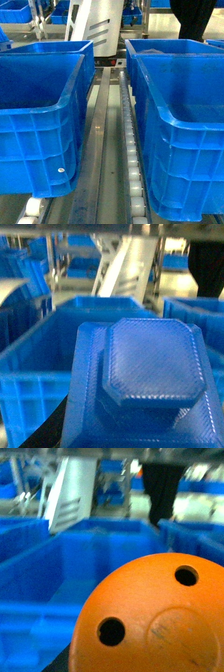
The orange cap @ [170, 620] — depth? About 6.3cm.
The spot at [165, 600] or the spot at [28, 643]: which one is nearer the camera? The spot at [165, 600].
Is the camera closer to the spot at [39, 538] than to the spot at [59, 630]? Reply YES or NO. NO.
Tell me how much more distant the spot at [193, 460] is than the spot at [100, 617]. About 79.2cm.
